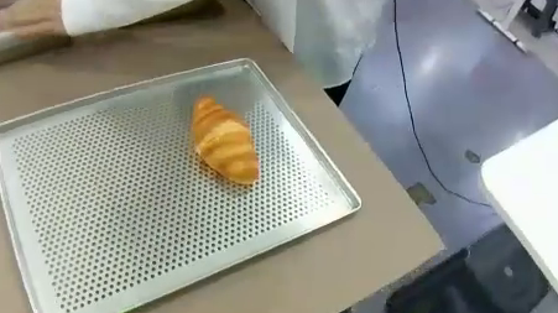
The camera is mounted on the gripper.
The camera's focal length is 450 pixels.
how wide the croissant is (centimeters)? -> Around 6.9 centimetres, I'd say.
Let me know the depth of the croissant. I need it in centimeters. -> Around 53.5 centimetres.
